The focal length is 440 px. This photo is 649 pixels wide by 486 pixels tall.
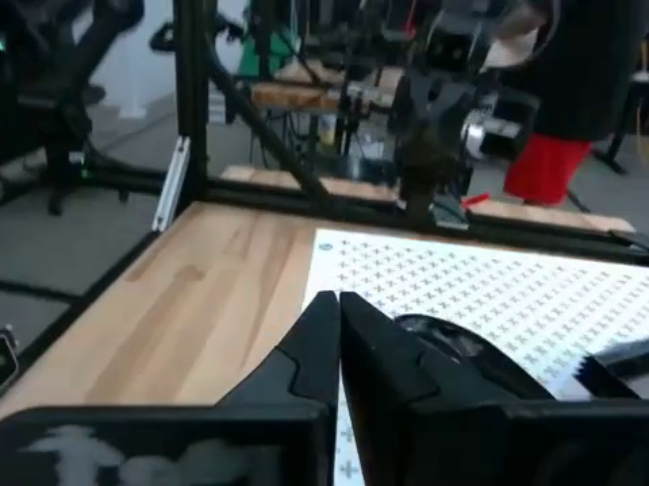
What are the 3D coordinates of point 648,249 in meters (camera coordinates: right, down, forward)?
(0.491, 0.009, 0.685)

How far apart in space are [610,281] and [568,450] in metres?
0.341

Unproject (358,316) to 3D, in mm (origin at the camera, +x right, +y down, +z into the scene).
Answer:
(7, 15, 90)

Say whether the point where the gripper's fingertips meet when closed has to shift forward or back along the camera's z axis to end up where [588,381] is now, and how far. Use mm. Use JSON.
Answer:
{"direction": "forward", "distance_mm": 91}

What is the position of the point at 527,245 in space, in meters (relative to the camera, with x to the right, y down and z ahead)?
(0.311, 0.003, 0.687)

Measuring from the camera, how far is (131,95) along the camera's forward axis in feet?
12.687

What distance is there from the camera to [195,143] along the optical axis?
67.4 centimetres

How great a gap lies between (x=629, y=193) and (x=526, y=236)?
342.7 cm

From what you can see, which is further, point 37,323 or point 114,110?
point 114,110

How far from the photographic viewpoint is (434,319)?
22.7 centimetres

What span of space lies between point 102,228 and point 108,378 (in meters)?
2.085

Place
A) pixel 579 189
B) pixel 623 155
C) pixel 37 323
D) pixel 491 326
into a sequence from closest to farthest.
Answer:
pixel 491 326 < pixel 37 323 < pixel 579 189 < pixel 623 155

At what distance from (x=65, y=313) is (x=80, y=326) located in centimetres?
2.8

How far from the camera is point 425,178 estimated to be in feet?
2.194

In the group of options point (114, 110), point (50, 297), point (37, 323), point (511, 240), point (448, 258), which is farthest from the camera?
point (114, 110)

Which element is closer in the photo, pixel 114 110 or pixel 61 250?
pixel 61 250

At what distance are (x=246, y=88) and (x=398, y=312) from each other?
156.5 centimetres

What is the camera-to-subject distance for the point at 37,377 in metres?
0.377

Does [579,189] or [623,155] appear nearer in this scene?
[579,189]

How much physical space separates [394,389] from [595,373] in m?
0.178

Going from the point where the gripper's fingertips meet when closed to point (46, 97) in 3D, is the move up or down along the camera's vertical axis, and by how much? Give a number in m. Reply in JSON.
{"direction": "up", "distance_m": 0.250}

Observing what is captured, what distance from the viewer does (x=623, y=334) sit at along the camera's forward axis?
268 millimetres

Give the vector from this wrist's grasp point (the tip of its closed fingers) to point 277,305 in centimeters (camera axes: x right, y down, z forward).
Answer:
(-6.0, 5.4, 39.6)

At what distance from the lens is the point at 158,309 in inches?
18.72

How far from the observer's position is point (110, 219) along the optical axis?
232.2 centimetres

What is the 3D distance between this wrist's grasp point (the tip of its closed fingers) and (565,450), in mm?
75

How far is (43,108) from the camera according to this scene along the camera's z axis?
68.4 centimetres
